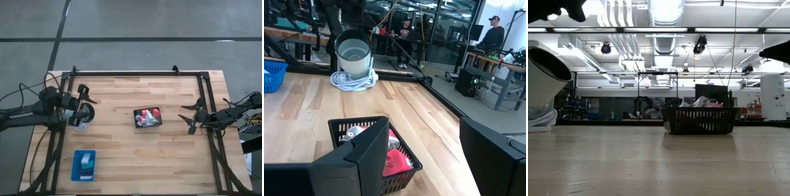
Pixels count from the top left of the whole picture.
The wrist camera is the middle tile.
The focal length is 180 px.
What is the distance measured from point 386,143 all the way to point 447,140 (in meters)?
0.371

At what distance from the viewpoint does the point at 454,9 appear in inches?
155.18

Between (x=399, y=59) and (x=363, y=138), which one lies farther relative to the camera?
(x=399, y=59)

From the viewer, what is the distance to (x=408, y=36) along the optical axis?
3.678 metres

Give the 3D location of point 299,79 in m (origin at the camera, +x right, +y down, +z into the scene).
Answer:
(-0.324, -0.065, 0.638)

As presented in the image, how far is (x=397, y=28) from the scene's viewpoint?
382.9cm

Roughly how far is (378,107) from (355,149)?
46.7 cm

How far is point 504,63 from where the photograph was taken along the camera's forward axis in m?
2.690

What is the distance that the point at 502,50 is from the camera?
2945mm

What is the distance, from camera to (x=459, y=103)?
9.405 ft

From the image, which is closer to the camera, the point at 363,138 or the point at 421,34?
the point at 363,138

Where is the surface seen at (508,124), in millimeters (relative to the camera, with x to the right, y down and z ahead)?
(1647, 378, 2425)

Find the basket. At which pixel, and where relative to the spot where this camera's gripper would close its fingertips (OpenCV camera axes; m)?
(404, 177), offset (-0.006, 0.097, 0.149)

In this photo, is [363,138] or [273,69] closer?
[363,138]

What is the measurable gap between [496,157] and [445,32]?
4.449m

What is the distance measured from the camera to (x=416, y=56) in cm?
413.9

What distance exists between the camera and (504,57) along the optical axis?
2.864 metres

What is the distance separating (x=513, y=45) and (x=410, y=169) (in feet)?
13.199
